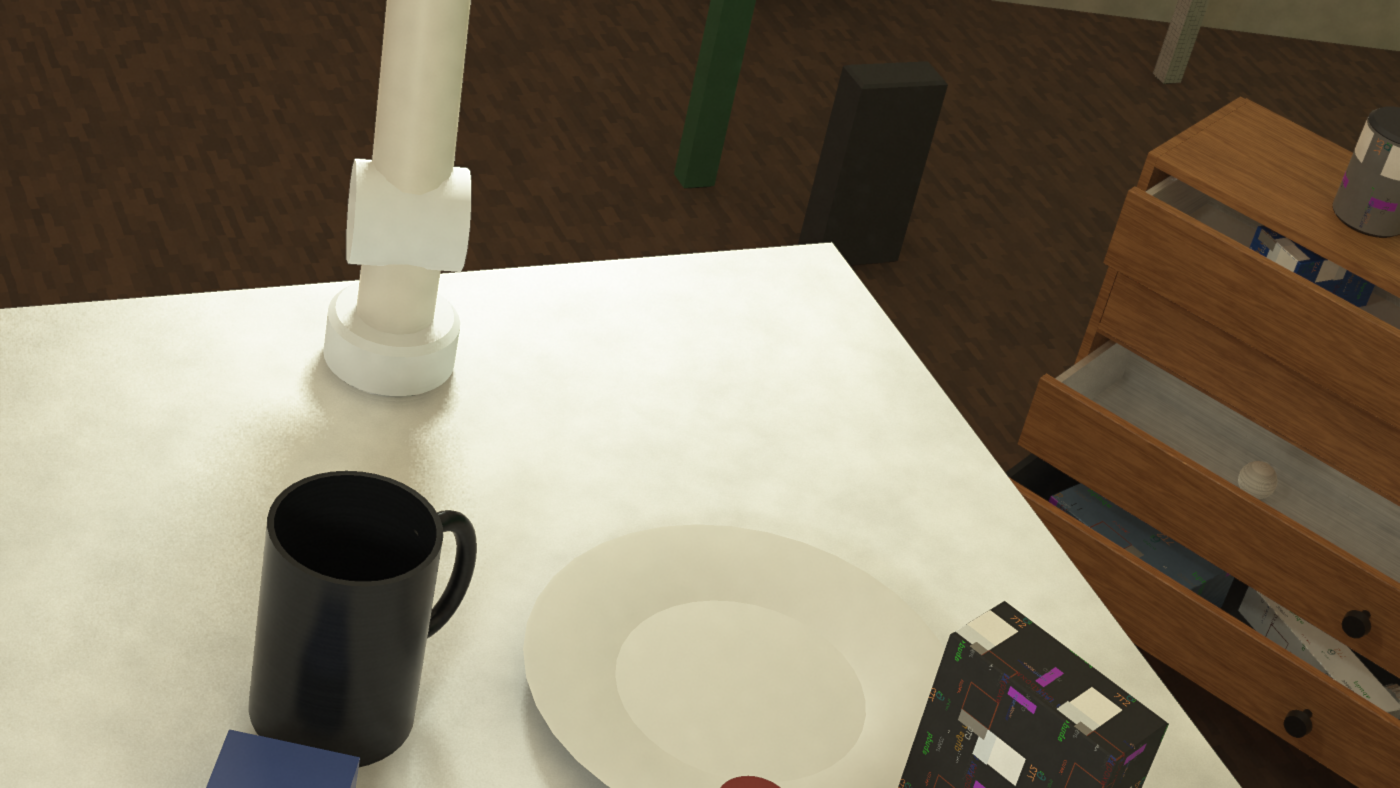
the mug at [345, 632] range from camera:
102 cm
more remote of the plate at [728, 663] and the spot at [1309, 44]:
the spot at [1309, 44]
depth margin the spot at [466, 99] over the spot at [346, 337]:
194 cm
